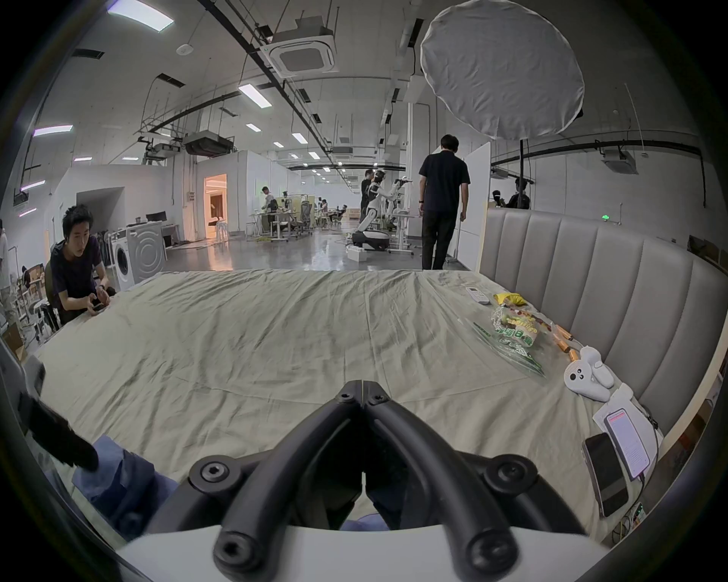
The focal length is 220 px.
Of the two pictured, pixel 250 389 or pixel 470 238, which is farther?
pixel 470 238

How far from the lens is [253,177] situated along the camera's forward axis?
602.8cm

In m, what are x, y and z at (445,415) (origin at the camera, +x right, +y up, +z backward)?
(0.127, -0.194, -0.284)

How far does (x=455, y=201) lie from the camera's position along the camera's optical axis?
81.12 inches

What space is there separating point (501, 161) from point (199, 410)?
10.13 m

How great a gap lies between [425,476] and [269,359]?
41.6 centimetres

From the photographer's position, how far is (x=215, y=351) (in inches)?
15.36

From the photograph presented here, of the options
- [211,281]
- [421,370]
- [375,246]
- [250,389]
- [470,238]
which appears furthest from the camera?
[375,246]

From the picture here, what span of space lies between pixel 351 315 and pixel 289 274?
1.576ft

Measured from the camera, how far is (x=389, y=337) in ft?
1.62

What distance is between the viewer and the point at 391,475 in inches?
2.49

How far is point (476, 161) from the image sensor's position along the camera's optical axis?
233.5 cm

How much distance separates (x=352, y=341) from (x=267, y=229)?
6.69 meters

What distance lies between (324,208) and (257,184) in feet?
8.53

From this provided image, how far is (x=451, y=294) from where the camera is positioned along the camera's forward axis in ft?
2.43

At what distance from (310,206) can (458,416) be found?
6.71 meters

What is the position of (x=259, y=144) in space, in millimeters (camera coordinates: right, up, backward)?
(-3745, 5268, -5959)

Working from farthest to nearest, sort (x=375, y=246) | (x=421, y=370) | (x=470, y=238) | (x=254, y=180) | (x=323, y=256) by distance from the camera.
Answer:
(x=254, y=180) > (x=375, y=246) > (x=323, y=256) > (x=470, y=238) > (x=421, y=370)

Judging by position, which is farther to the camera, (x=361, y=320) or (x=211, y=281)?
(x=211, y=281)

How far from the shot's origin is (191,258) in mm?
3791

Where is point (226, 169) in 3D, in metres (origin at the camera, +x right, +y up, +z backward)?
(-4.637, 4.090, -5.497)

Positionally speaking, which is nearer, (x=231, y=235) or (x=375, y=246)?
(x=375, y=246)

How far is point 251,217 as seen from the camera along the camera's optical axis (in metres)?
6.20
